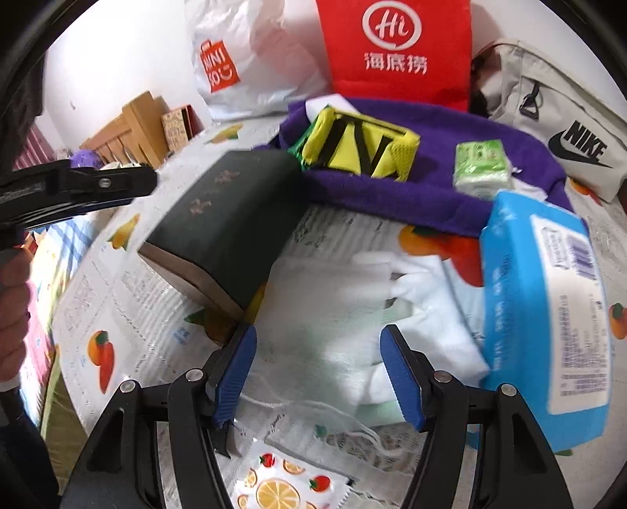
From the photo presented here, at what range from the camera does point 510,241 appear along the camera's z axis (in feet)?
0.346

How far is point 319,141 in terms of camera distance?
0.208 metres

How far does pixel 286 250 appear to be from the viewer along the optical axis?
0.635ft

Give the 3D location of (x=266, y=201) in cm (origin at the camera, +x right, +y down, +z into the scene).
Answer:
(-3.4, -4.2, 15.2)

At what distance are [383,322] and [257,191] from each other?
0.384 ft

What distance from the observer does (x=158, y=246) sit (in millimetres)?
134

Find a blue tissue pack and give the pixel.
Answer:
[545, 309]

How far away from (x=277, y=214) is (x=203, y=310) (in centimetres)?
9.5

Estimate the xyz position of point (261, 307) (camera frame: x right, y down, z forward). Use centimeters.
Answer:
(-4.1, 3.0, 16.9)

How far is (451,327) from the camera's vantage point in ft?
0.426

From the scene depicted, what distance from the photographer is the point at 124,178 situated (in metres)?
0.095

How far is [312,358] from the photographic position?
14.3 cm

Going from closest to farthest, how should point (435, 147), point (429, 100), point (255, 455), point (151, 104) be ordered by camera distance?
1. point (255, 455)
2. point (435, 147)
3. point (429, 100)
4. point (151, 104)

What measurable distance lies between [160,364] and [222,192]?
142mm

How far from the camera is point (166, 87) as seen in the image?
53.8cm

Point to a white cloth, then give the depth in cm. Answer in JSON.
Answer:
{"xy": [333, 321], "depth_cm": 15.5}

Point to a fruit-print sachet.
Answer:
(282, 486)

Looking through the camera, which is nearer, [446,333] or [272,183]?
[446,333]

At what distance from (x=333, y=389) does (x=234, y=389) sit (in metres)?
0.070

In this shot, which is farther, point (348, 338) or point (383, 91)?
point (383, 91)
